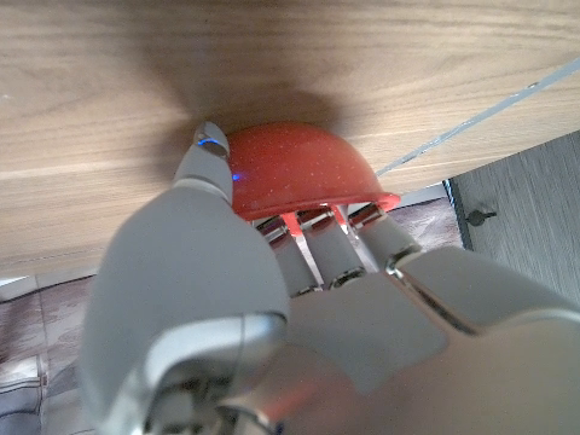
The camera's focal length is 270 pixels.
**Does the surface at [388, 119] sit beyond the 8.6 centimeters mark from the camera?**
Yes

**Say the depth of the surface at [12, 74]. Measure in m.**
0.082 meters, roughly.

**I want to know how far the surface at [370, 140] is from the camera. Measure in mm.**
It's roughly 228 millimeters from the lens.

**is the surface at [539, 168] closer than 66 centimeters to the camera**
No

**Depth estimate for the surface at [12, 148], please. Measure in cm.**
Maybe 11.7 centimeters.

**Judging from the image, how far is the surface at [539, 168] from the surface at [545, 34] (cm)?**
About 173.6 centimeters apart.

